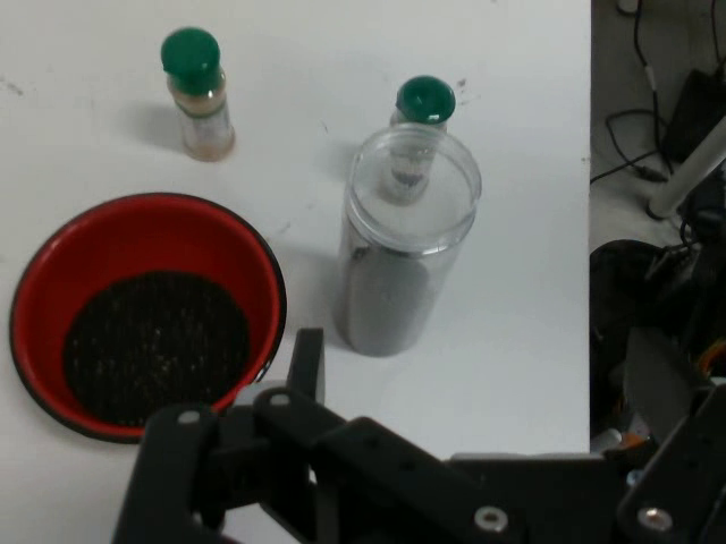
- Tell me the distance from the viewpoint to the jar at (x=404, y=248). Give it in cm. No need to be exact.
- Somewhere near 31 cm.
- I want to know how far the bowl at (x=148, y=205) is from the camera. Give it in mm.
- That's 432 mm.
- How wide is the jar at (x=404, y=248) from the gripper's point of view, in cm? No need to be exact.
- Looks like 6 cm.
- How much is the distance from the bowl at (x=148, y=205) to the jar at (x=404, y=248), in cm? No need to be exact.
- Straight line: 20 cm.
